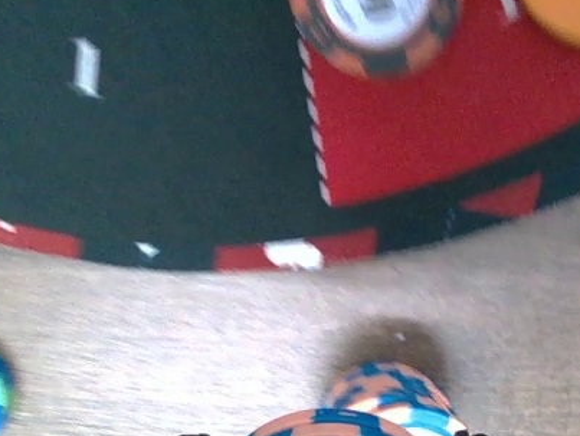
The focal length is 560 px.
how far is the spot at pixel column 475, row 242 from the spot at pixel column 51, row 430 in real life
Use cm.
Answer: 14.7
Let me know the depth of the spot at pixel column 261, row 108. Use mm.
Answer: 158
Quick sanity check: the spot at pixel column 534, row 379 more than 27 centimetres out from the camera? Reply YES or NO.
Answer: NO
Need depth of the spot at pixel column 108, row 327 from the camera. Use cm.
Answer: 17.4
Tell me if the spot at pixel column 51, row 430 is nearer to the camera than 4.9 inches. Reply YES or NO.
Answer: NO
